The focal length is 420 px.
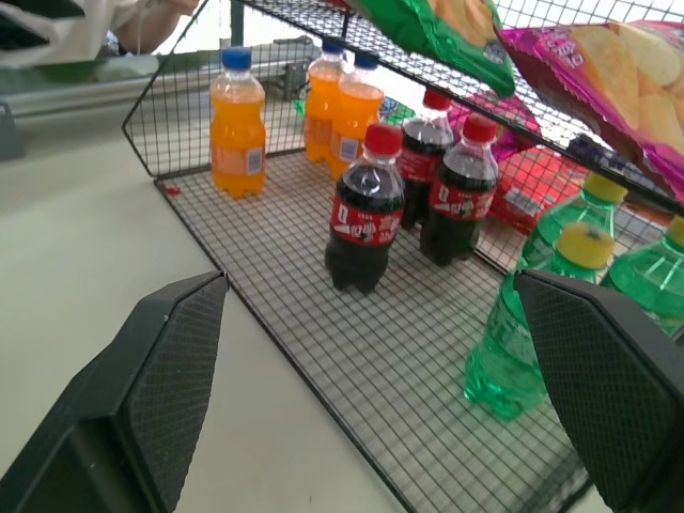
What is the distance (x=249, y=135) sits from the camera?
1.480ft

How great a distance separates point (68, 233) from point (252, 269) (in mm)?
187

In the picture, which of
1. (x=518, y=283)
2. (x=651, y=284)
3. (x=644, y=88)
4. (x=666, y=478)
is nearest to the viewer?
(x=666, y=478)

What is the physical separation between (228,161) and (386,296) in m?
0.23

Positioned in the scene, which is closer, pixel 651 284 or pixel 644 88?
pixel 644 88

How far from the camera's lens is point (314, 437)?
291mm

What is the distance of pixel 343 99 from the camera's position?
0.50m

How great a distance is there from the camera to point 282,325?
14.20 inches

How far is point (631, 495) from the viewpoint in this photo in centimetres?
6.5

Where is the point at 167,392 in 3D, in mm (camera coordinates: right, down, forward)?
(-28, 22, 67)

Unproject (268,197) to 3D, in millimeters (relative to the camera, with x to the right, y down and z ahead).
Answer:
(-87, -71, 509)

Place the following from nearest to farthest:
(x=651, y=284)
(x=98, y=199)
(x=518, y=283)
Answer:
(x=518, y=283), (x=651, y=284), (x=98, y=199)

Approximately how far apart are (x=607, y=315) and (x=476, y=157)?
1.109ft

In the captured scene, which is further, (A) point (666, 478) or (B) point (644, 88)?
(B) point (644, 88)

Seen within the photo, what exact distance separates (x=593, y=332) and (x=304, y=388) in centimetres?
27.0

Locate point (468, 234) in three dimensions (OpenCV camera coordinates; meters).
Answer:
(0.131, -0.022, 0.432)

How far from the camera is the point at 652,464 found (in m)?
0.06

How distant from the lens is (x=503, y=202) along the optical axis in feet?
1.68

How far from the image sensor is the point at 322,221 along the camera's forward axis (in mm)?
485

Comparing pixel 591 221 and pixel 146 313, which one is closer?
pixel 146 313

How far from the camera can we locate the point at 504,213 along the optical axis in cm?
51.6

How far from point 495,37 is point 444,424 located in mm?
270

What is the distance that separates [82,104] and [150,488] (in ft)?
1.93
